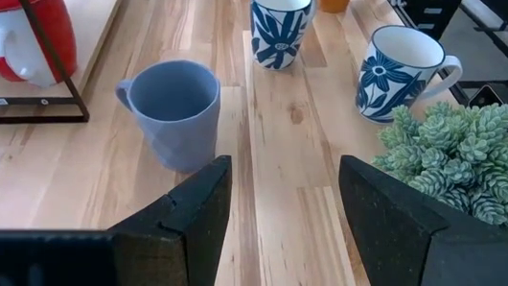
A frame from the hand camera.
If the image were flipped left-to-right, on which side of the blue-grey mug located at (171, 94) would the red mug located at (22, 61) be, left or right?
right
Which way, right or left, should the view swing so the shot moves off the blue-grey mug located at (171, 94) and onto the red mug located at (22, 61)?
left
